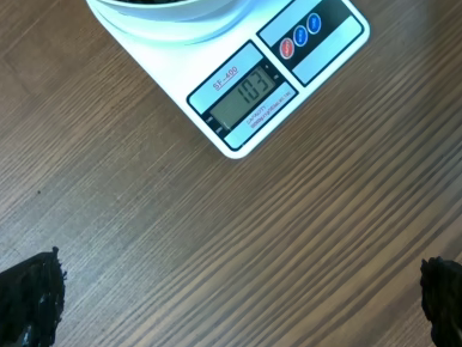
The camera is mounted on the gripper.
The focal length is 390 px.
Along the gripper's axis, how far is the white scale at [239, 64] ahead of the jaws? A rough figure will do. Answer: 9 inches
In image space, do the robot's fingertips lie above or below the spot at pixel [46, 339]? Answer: above
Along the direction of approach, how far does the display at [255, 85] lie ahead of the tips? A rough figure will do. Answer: 8 inches
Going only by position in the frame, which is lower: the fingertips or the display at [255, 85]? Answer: the fingertips
